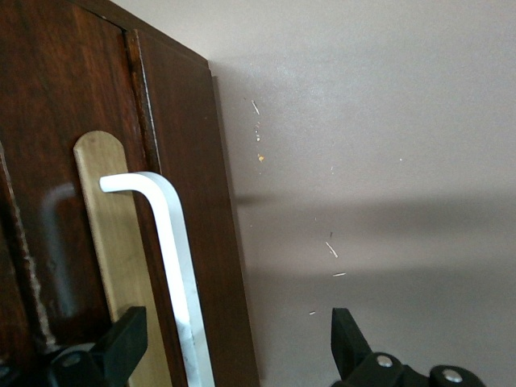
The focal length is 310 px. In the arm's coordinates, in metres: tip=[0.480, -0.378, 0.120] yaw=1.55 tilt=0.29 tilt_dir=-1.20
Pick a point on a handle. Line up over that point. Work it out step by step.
Handle: at (173, 242)
Going straight down, the gripper lands at: (286, 237)
Offset right in the image ~ -0.021 m
Offset up in the image ~ 0.048 m
Image right, in the arm's axes = (cos(yaw), sin(yaw)) = (cos(1.55), sin(1.55)) = (0.021, 1.000)
Image up, in the arm's axes = (-sin(yaw), cos(yaw)) = (-1.000, 0.021)
Move = offset right * image right + offset up * image up = -0.021 * (0.021, 1.000) + 0.048 * (-1.000, 0.021) = (-0.048, -0.020) m
New position = tip + move = (0.480, -0.378) + (-0.048, -0.020) = (0.432, -0.398) m
Length of the move = sqrt((-0.048)**2 + (-0.020)**2) = 0.052 m
Lined up already (within 0.02 m)? 0.052 >= 0.02, so no
